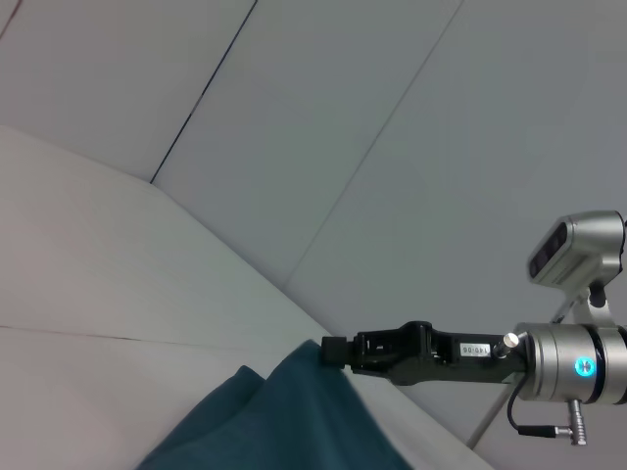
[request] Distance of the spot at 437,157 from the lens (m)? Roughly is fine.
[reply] Approximately 0.89 m.
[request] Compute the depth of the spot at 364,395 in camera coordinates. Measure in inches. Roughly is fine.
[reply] Somewhere near 29 in.
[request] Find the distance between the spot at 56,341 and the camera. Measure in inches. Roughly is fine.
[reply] The spot at 56,341 sits about 17 in away.
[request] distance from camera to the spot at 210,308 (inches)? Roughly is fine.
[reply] Depth: 27 in.
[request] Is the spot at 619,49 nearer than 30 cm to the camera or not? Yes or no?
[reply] no
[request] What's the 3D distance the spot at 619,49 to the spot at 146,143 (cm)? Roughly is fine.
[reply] I get 80 cm.
